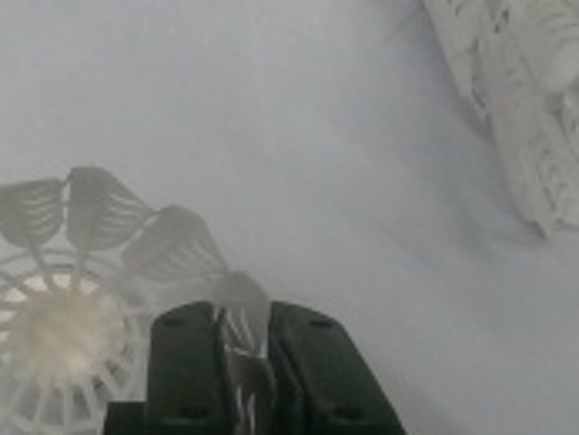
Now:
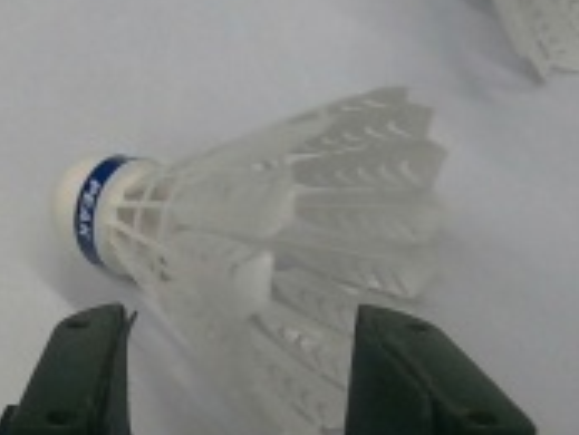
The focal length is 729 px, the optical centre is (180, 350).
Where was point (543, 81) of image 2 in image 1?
[547, 237]
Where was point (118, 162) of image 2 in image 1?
moved
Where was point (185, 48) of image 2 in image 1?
[154, 156]
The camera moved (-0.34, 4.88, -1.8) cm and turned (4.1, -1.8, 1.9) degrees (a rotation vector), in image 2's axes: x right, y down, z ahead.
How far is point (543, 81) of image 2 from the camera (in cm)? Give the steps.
Match in image 1: (547, 237)
Lens distortion: small
Without the rotation = (547, 237) rotated by (-4.1, 1.8, -1.9) degrees = (570, 276)
Disparity in y = 276 - 81 = 195 px
Pixels from centre = 276 - 350 = -74 px
Depth = (focal length * move down - pixels from centre * move ahead) / disparity = (729 * 4.88 - (-74) * (-1.8)) / 195 = (3557.52 - 133.2) / 195 = 3424.32 / 195 = 17.6 cm
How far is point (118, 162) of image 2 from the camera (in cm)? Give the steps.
Match in image 1: it moved, so can't triangulate
Estimated depth ~ 15.3 cm
